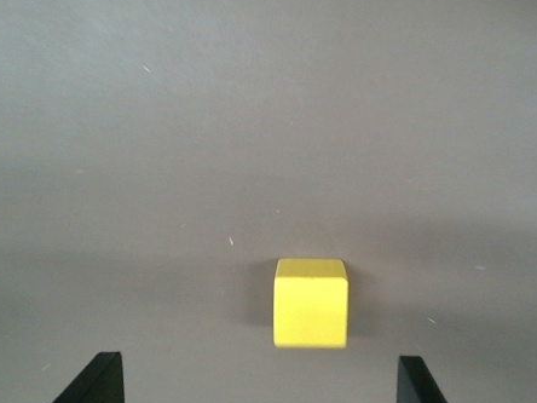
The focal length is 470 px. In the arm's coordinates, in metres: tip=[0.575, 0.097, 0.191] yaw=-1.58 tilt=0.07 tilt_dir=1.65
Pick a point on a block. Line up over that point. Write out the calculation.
Block: at (310, 286)
Spot straight below the gripper: (297, 244)
Gap right in the picture ≈ 0.011 m
Gap up in the picture ≈ -0.017 m
Picture right, in the arm's axes = (cos(yaw), sin(yaw)) = (cos(-1.58), sin(-1.58)) = (-0.009, -1.000)
Picture up, in the arm's axes = (-sin(yaw), cos(yaw)) = (1.000, -0.009)
Move = gap right × picture right + gap up × picture up = 0.011 × (-0.009, -1.000) + (-0.017) × (1.000, -0.009) = (-0.017, -0.011) m
Goal = tip + move = (0.575, 0.097) + (-0.017, -0.011) = (0.558, 0.086) m
Length of the move = √((-0.017)² + (-0.011)²) = 0.02025 m
Already lined up (within 0.02 m)? 0.02025 ≥ 0.02, so no
